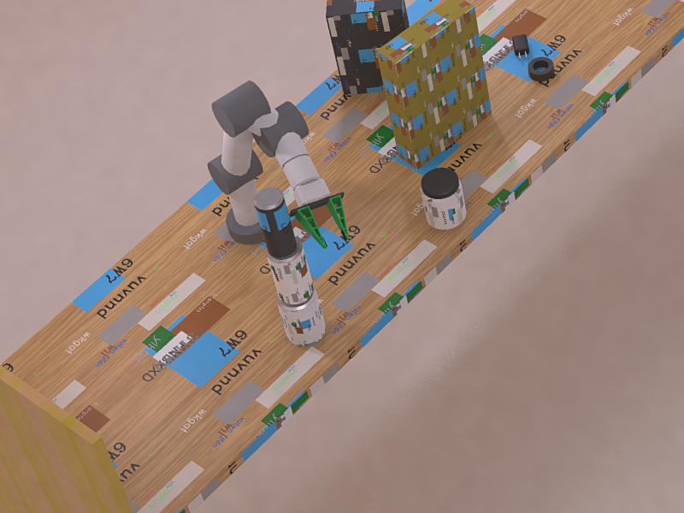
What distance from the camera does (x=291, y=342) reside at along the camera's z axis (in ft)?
12.394

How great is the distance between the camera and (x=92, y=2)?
553.2 centimetres

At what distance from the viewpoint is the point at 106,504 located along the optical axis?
3461 mm

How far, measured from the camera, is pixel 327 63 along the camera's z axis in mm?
5213

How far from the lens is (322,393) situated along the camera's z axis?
4504mm

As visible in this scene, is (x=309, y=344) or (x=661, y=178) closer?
(x=309, y=344)

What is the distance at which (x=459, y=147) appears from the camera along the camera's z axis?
404.8 cm

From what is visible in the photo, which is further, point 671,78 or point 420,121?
point 671,78

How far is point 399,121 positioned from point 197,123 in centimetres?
128.4

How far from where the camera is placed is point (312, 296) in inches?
145.89

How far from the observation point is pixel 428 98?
12.911 ft

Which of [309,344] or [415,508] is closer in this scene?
[309,344]

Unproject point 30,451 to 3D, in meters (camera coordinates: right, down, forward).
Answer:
(-0.544, 0.341, 3.586)

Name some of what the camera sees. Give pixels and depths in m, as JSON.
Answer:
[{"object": "jar", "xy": [443, 198], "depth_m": 3.842}]

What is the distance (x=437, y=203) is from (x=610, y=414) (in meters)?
0.760

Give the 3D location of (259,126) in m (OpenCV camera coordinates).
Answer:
(-0.146, -0.229, 3.637)

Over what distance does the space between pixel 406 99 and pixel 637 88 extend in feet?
4.042

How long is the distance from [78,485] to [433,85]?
1037mm
